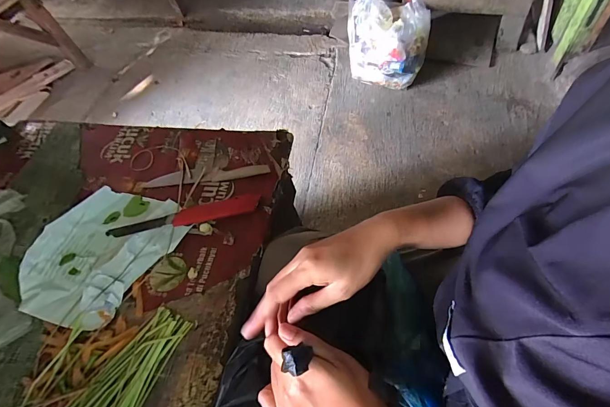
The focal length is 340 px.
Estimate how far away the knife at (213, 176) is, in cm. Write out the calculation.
Edge pixels: (142, 183), (269, 172)
Physical span across the view ≈ 22.0 cm
Span in pixels = √((269 - 142)² + (183 - 172)²) = 127 px
Depth = focal length × physical span / span in pixels = 340 × 22.0 / 127 = 58.9 cm
